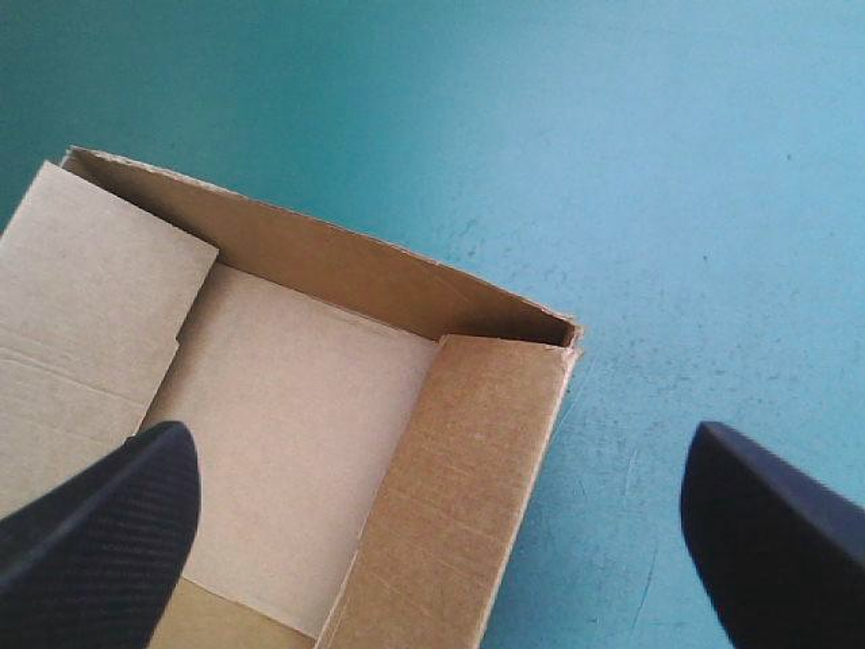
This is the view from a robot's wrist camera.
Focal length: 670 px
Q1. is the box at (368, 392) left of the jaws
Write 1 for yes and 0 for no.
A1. 1

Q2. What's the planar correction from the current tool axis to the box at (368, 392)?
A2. left: 0.040 m, down: 0.126 m

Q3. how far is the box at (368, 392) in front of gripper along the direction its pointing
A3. 0.252 m

